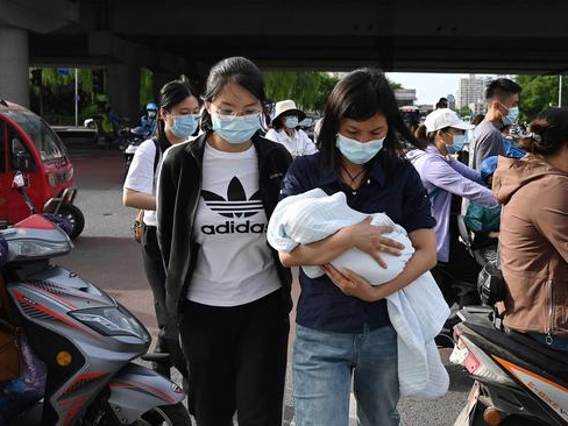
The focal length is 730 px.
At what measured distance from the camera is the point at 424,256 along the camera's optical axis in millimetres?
2367

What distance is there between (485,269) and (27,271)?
201 cm

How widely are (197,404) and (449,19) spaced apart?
21.7m

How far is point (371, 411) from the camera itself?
2449 millimetres

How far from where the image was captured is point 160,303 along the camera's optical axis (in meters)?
3.81

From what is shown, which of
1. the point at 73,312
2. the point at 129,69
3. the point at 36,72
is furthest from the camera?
the point at 36,72

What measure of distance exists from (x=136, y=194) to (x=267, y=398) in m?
1.47

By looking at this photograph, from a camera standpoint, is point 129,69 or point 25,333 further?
point 129,69

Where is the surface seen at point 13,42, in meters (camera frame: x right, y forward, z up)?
(-7.80, 21.41, 4.93)

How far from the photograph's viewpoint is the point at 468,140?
18.8 ft

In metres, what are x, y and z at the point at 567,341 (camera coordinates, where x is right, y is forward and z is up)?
(1.10, 2.78, -0.50)

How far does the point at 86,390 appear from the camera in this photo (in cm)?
302

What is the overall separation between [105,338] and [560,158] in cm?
199

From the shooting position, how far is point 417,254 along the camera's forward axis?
2.37m

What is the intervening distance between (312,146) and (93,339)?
6.16 meters

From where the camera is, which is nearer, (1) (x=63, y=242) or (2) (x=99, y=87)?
(1) (x=63, y=242)

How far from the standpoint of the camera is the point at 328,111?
2439mm

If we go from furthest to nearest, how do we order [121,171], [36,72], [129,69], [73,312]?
[36,72], [129,69], [121,171], [73,312]

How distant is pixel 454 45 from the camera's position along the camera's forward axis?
27.2m

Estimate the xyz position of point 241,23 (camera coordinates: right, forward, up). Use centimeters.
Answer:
(-138, 2374, 615)

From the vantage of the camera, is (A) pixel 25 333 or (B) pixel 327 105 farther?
(A) pixel 25 333

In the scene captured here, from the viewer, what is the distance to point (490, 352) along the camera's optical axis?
2.92 m

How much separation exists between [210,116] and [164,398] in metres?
1.21
